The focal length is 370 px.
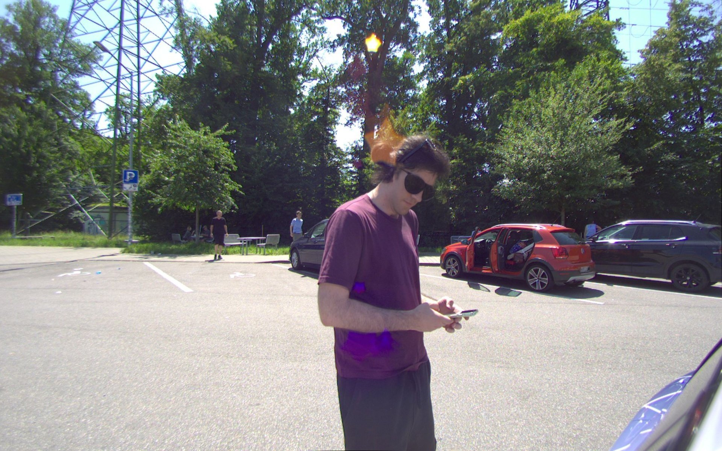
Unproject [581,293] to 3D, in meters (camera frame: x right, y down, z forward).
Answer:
(4.79, 1.48, 7.92)

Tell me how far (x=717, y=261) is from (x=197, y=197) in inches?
715

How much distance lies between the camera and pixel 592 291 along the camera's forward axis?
8.16 m

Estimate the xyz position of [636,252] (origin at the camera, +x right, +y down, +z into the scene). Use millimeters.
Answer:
(6923, 738, 9234)

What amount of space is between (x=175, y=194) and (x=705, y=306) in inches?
720

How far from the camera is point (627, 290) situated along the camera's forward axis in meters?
8.43

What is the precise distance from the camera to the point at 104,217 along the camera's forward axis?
37.3m

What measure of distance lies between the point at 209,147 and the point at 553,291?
620 inches

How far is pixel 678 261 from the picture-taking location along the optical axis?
28.7 ft

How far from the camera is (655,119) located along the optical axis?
842 inches

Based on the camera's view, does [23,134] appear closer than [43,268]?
No

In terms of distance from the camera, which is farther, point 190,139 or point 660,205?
point 660,205

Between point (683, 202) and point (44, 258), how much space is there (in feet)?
98.5

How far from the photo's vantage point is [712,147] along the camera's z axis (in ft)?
63.5

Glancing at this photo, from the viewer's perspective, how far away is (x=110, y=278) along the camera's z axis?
9618mm

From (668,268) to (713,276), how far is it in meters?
0.75

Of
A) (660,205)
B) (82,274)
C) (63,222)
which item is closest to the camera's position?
(82,274)

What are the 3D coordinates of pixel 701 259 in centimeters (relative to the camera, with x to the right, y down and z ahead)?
(782, 84, 847)

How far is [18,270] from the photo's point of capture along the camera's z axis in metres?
11.1

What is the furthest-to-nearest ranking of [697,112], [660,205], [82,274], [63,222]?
[63,222] > [697,112] > [660,205] > [82,274]

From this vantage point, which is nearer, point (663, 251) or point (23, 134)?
point (663, 251)

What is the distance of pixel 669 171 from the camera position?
21.8 metres

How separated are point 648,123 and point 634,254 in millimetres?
16754
